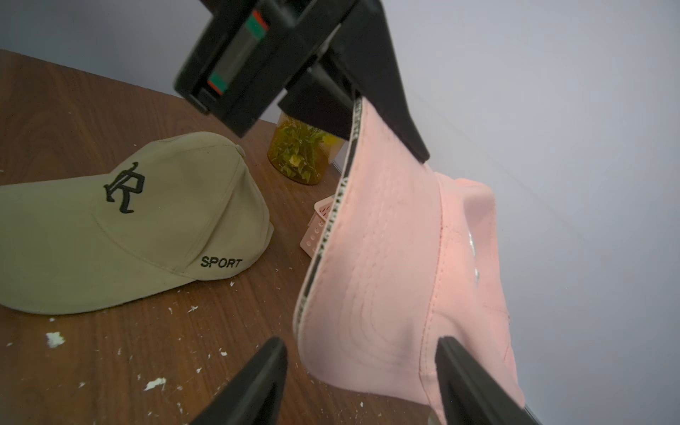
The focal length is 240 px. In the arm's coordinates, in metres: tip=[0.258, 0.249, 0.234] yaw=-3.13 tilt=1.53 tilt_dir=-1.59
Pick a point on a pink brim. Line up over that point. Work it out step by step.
Pink brim: at (389, 258)
Spot straight below the gripper: below the picture
Offset right in the picture: about 0.000 m
Offset up in the picture: about 0.024 m
Picture right, in the arm's axes = (cos(yaw), sin(yaw)) = (cos(-3.13), sin(-3.13)) = (-1.000, -0.012)
Picture up, in the arm's axes = (-sin(yaw), cos(yaw)) = (0.012, -1.000)
Move = offset right * picture right + offset up * picture up = 0.000 * (-1.000, -0.012) + 0.024 * (0.012, -1.000) = (0.000, -0.024) m
Goal = tip + move = (0.258, 0.249) + (0.000, -0.024) = (0.258, 0.225) m
Distance to move = sqrt(0.000^2 + (-0.024)^2) = 0.024 m
Lined up to begin with (within 0.02 m)? 0.024 >= 0.02, so no
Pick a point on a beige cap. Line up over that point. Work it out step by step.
Beige cap: at (140, 220)
Spot straight below the gripper: below the picture
Offset right in the picture: about -0.169 m
Offset up in the picture: about 0.157 m
Picture right, in the arm's axes = (cos(yaw), sin(yaw)) = (cos(-3.13), sin(-3.13)) = (-1.000, -0.012)
Picture up, in the arm's axes = (-sin(yaw), cos(yaw)) = (0.012, -1.000)
Move = offset right * picture right + offset up * picture up = -0.169 * (-1.000, -0.012) + 0.157 * (0.012, -1.000) = (0.171, -0.155) m
Goal = tip + move = (0.258, 0.249) + (0.171, -0.155) = (0.429, 0.094) m
Distance to move = sqrt(0.171^2 + (-0.155)^2) = 0.231 m
Lined up to begin with (within 0.02 m)? 0.231 >= 0.02, so no
